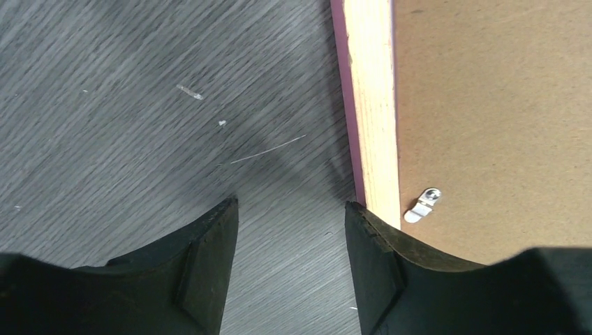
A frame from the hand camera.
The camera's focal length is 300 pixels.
the small metal clip left or right of hand - right
end effector to the small metal clip axial - 1 cm
